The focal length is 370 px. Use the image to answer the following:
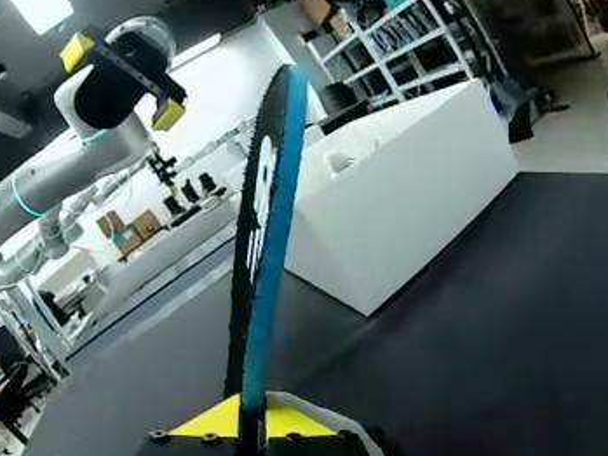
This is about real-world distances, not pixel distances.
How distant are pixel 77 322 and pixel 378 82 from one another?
4379 mm

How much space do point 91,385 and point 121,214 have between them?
12.856ft

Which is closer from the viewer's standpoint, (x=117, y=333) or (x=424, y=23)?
(x=117, y=333)

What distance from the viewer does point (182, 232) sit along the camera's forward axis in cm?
210.0

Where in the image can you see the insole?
[262, 227]

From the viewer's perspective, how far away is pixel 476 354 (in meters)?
0.24

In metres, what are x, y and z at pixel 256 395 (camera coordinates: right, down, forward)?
(-0.012, 0.047, 0.094)

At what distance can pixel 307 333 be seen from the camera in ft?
1.33

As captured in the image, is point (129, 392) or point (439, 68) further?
point (439, 68)

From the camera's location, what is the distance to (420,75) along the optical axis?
12.351 feet

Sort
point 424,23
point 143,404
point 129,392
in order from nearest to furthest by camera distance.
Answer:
point 143,404, point 129,392, point 424,23

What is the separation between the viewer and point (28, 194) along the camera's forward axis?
48.5 centimetres

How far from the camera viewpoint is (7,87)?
306.1cm

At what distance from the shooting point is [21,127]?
3532 millimetres

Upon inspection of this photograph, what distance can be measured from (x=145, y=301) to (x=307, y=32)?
477.8 cm

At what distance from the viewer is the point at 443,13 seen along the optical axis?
2642 millimetres

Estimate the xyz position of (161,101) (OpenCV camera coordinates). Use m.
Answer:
(-0.130, -0.122, 0.312)

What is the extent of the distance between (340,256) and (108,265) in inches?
176.28
